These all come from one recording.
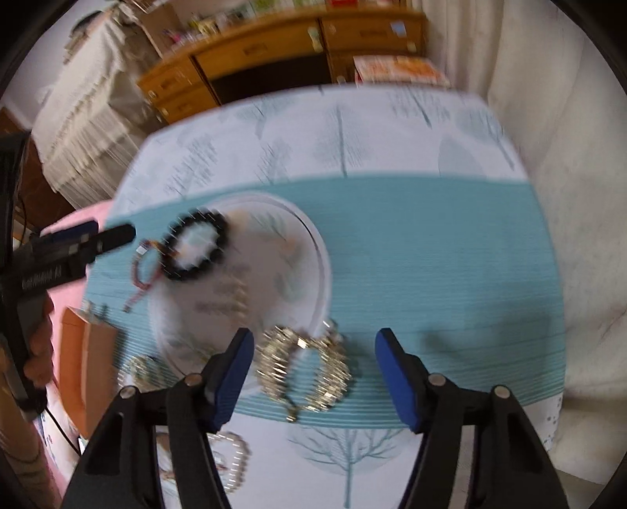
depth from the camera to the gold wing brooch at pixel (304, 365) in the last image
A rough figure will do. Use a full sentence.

The gold wing brooch at pixel (304, 365) in the last image has a depth from the camera of 0.18 m.

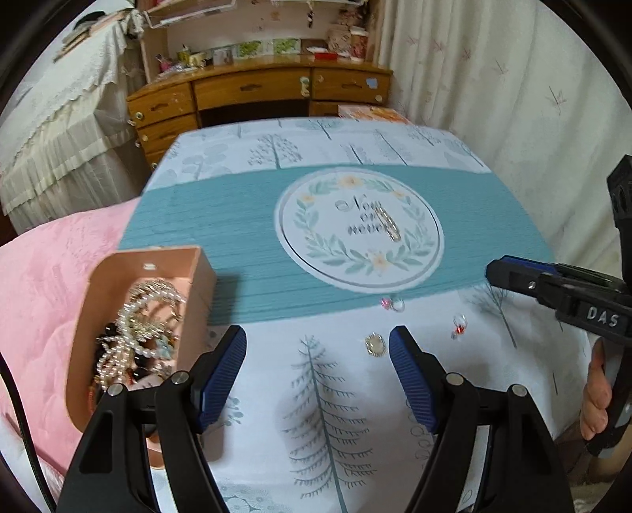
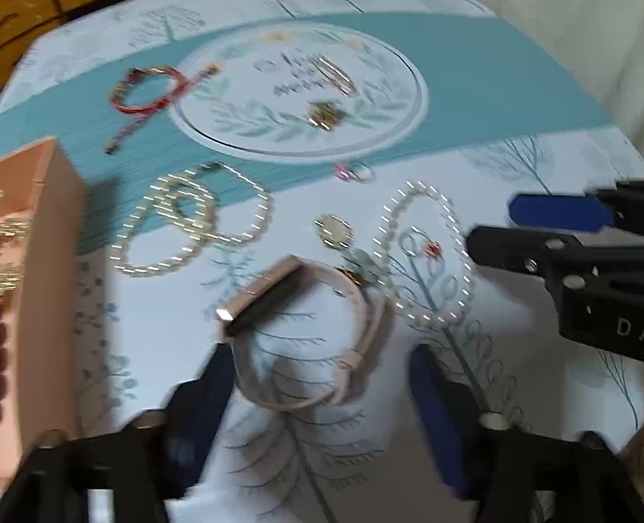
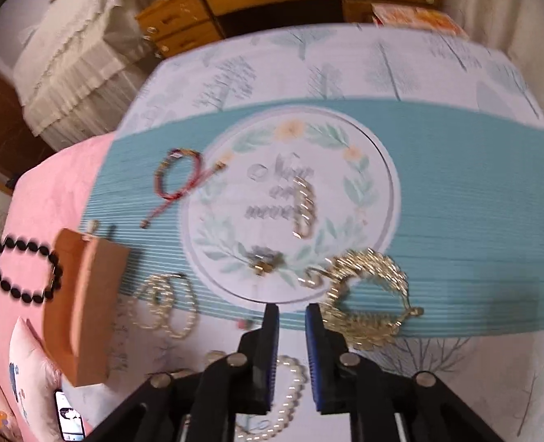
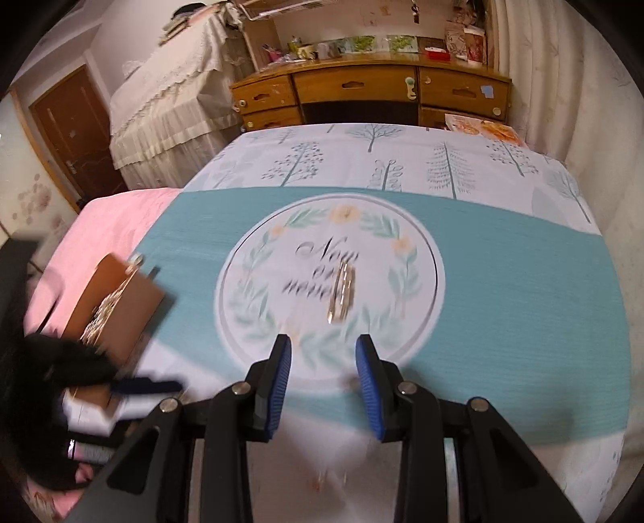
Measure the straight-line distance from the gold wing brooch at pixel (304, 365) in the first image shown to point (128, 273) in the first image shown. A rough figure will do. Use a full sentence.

The distance of the gold wing brooch at pixel (304, 365) in the first image shown from point (128, 273) in the first image shown is about 0.26 m.

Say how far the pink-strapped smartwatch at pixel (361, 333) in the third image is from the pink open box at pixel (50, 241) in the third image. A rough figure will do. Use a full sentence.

Between the pink-strapped smartwatch at pixel (361, 333) in the third image and the pink open box at pixel (50, 241) in the third image, the distance is 0.16 m.

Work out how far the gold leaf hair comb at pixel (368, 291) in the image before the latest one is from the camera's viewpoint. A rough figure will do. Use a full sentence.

Judging by eye, the gold leaf hair comb at pixel (368, 291) in the image before the latest one is 0.16 m from the camera.

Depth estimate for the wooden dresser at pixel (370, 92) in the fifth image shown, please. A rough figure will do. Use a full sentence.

The estimated depth of the wooden dresser at pixel (370, 92) in the fifth image shown from the camera is 0.72 m.

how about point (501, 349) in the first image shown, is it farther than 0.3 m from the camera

no

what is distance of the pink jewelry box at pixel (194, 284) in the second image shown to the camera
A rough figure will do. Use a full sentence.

The distance between the lens and the pink jewelry box at pixel (194, 284) in the second image shown is 0.17 m.

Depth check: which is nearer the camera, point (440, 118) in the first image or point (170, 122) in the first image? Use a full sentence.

Weighing point (440, 118) in the first image against point (170, 122) in the first image for camera distance, the nearer is point (440, 118) in the first image.

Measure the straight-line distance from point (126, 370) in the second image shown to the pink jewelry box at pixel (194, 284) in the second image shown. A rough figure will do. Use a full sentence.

The Euclidean distance from point (126, 370) in the second image shown to the pink jewelry box at pixel (194, 284) in the second image shown measures 0.10 m.

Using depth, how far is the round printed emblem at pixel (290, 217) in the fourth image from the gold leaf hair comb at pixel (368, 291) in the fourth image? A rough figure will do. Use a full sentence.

distance from the round printed emblem at pixel (290, 217) in the fourth image to the gold leaf hair comb at pixel (368, 291) in the fourth image is roughly 0.08 m

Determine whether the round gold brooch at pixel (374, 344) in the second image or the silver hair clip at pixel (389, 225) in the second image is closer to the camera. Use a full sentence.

Weighing the round gold brooch at pixel (374, 344) in the second image against the silver hair clip at pixel (389, 225) in the second image for camera distance, the nearer is the round gold brooch.

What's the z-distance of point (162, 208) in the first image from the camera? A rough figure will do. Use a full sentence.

Point (162, 208) in the first image lies at roughly 0.27 m from the camera.

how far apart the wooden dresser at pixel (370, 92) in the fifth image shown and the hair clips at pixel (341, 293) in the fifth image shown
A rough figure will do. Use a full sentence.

The distance separating the wooden dresser at pixel (370, 92) in the fifth image shown and the hair clips at pixel (341, 293) in the fifth image shown is roughly 0.89 m.

